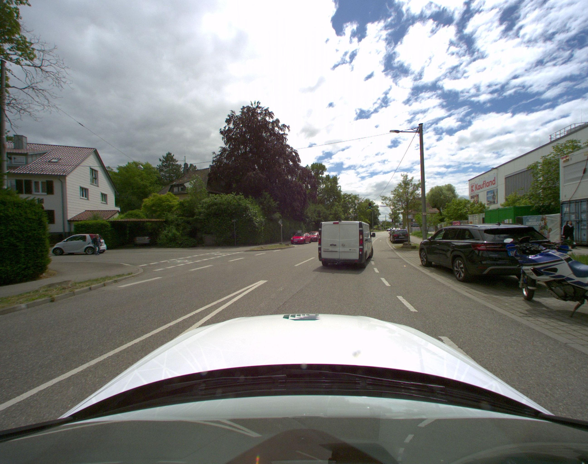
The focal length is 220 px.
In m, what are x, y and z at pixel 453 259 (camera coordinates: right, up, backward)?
(4.81, -0.88, -6.80)

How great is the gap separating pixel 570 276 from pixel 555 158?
19.1 metres

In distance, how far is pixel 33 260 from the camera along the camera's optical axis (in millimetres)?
8031

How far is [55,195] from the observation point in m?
21.8

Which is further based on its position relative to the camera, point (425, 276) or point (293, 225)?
point (293, 225)

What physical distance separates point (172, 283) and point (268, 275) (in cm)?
308

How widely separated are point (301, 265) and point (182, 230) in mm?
18347

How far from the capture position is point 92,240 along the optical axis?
15878 mm

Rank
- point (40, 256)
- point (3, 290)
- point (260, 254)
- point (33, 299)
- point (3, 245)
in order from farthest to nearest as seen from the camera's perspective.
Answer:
point (260, 254)
point (40, 256)
point (3, 245)
point (3, 290)
point (33, 299)

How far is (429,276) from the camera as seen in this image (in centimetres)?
722

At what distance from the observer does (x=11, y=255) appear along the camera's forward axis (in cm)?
753

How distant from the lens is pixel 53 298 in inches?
221

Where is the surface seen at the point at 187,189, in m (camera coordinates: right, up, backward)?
(-13.10, 4.78, -26.13)

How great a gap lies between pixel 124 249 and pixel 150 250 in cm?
265

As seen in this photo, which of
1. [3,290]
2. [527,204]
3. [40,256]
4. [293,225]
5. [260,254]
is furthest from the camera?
[293,225]

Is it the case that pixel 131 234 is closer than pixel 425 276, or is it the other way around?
pixel 425 276

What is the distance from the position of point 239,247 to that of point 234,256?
7107mm

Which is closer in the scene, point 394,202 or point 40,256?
point 40,256

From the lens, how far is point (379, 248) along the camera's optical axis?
1820 centimetres

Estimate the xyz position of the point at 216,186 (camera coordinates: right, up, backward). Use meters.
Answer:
(-12.04, 6.48, -32.50)

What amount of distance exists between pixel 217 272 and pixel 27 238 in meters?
6.70

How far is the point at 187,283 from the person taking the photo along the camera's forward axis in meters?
6.99

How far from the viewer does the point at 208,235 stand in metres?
22.9
